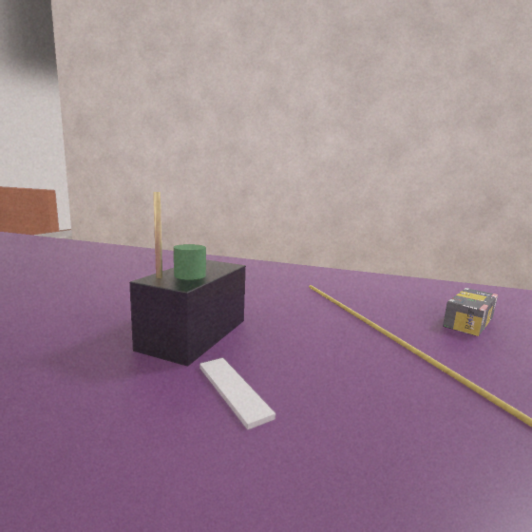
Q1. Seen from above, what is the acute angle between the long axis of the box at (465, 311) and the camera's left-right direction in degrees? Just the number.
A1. 47

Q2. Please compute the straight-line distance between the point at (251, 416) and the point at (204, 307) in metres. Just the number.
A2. 0.084

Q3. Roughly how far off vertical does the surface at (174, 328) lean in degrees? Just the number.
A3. 0

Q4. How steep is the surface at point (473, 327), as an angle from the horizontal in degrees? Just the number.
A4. 90

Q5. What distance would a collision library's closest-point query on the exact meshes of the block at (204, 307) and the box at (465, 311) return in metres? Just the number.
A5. 0.182

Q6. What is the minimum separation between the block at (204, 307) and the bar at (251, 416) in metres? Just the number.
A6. 0.008

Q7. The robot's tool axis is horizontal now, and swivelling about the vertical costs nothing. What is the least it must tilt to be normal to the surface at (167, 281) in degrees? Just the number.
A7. 89

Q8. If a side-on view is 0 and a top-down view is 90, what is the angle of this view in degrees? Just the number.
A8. 14

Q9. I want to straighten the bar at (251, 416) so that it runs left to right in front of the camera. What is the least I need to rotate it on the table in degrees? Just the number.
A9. 58

